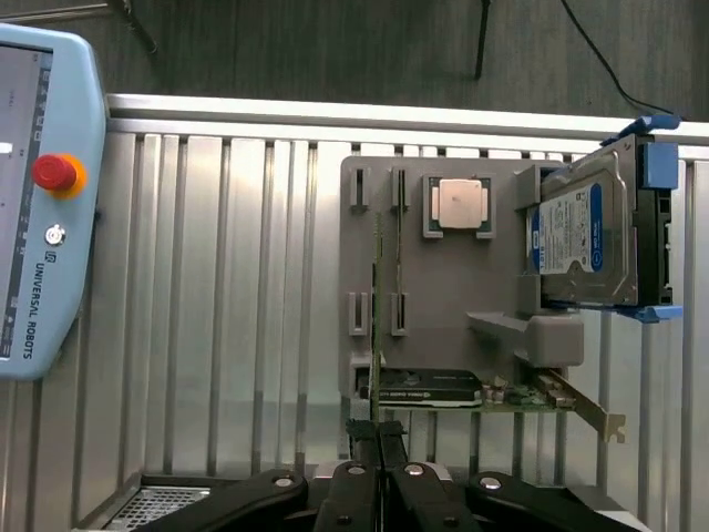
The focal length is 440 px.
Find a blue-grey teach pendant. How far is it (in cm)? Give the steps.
Position in the image: (33, 201)
Edges: (53, 31), (53, 361)
Span in the image = 361 - 31 = 330 px
Physical span ≈ 27.9 cm
Distance from the camera = focal length × physical span / span in the image = 440 × 27.9 / 330 = 37.2 cm
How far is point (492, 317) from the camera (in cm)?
36.7
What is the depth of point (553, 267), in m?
0.340
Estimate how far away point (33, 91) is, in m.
0.367
